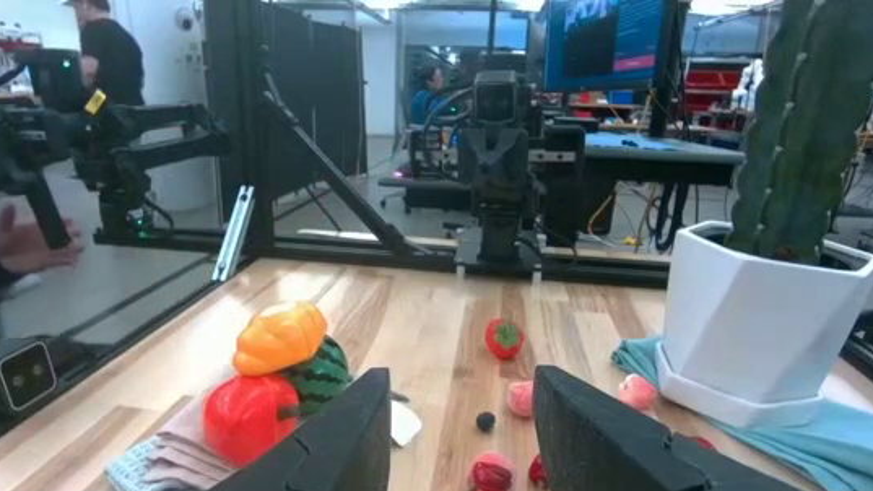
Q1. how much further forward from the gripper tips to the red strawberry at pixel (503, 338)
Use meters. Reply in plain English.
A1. 0.369 metres forward.

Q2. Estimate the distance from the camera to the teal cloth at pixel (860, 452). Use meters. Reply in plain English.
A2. Depth: 0.367 metres.

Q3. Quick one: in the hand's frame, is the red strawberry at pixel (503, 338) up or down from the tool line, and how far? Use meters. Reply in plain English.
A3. The up/down move of the end effector in its own frame that lines it up with the red strawberry at pixel (503, 338) is 0.162 metres down.

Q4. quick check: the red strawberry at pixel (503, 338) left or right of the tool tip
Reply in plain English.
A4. The red strawberry at pixel (503, 338)? right.

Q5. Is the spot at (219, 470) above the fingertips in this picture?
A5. No.

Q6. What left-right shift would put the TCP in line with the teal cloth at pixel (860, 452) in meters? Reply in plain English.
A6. Roughly 0.303 metres to the right for the teal cloth at pixel (860, 452).

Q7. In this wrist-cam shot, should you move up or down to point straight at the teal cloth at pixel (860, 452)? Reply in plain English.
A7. Shift down, then it points at the teal cloth at pixel (860, 452).

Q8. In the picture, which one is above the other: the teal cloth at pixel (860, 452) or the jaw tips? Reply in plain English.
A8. In the picture, the jaw tips are above the teal cloth at pixel (860, 452).

